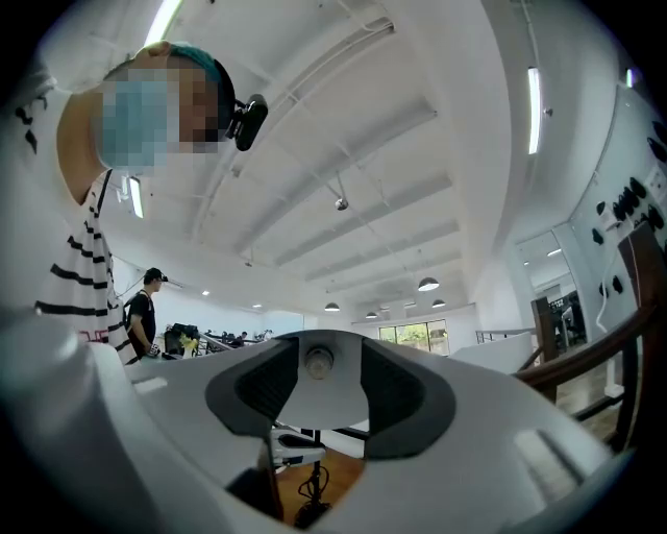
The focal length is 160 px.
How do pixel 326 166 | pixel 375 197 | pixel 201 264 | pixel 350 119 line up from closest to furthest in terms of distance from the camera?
pixel 350 119 < pixel 326 166 < pixel 375 197 < pixel 201 264

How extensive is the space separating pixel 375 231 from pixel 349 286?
283.2 cm

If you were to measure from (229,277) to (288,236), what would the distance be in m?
2.560

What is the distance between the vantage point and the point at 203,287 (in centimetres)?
428.6

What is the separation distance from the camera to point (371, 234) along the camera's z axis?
13.098 ft

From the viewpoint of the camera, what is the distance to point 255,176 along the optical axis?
253.1 cm

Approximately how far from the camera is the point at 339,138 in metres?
2.013

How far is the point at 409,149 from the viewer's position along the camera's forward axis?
2104 millimetres

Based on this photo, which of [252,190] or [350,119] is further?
[252,190]

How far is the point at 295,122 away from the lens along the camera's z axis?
1.770 metres

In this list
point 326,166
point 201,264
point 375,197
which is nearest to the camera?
point 326,166

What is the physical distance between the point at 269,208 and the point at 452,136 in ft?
12.178

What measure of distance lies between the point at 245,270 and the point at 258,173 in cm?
345.1

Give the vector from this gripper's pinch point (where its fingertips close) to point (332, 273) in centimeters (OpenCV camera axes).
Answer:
(7.8, 33.2, 531.6)

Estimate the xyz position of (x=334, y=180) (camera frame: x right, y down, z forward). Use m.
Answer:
(0.056, -1.452, 2.624)

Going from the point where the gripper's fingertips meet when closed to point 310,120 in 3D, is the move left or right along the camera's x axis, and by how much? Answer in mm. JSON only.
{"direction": "left", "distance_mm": 284}

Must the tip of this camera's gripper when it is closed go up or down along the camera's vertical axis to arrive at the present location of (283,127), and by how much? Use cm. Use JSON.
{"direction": "up", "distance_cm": 200.0}

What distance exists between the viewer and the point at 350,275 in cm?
562.1

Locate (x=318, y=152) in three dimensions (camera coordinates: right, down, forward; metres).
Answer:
(-0.199, -1.756, 2.226)

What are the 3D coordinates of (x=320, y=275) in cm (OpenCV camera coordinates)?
(-37.5, 47.5, 563.3)

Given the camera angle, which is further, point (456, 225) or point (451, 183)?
point (456, 225)

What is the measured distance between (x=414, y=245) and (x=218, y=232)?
5389 mm

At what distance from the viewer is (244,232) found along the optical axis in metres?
3.898

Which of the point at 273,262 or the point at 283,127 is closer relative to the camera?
the point at 283,127

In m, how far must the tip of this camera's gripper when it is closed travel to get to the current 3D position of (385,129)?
2.800

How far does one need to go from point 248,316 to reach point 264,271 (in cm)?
176.3

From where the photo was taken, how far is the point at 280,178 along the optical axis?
264.5 cm
